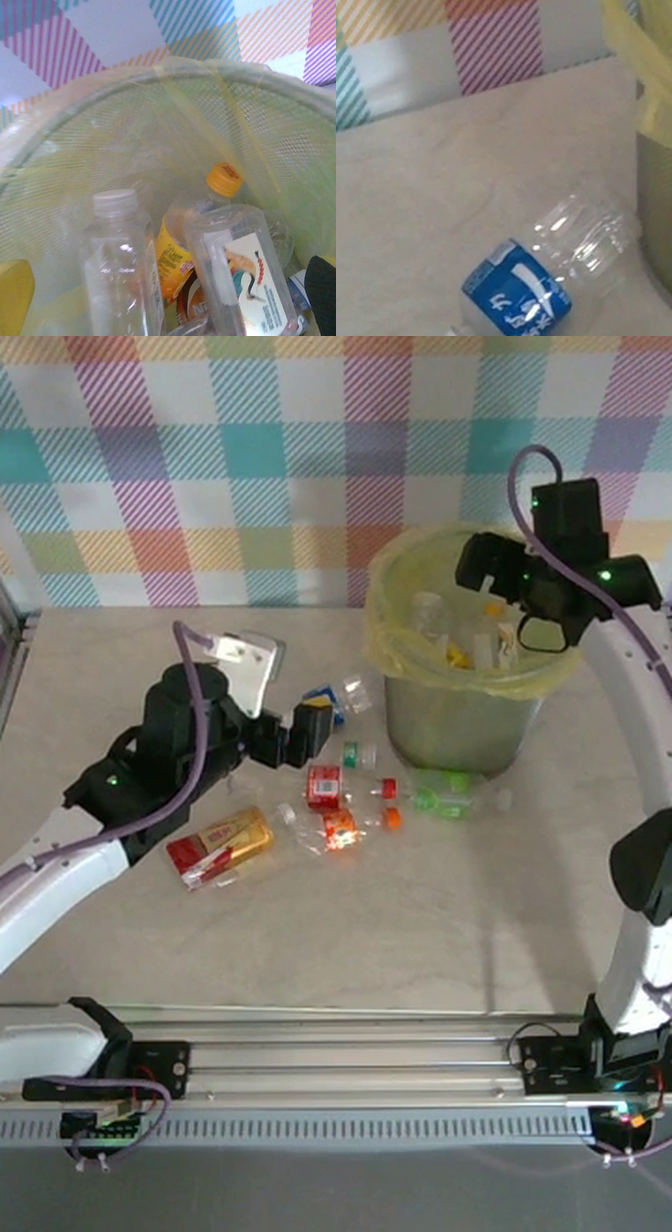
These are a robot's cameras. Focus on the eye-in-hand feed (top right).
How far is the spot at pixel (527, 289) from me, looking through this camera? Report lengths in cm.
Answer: roughly 38.6 centimetres
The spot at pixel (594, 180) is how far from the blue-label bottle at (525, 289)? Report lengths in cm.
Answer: roughly 15.9 centimetres
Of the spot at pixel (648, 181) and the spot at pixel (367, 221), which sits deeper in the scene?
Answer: the spot at pixel (367, 221)
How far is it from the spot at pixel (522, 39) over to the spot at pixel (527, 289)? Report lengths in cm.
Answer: roughly 29.2 centimetres
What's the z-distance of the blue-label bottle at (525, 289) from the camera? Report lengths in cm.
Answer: roughly 38.6 centimetres
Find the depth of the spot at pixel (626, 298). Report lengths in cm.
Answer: roughly 43.7 centimetres
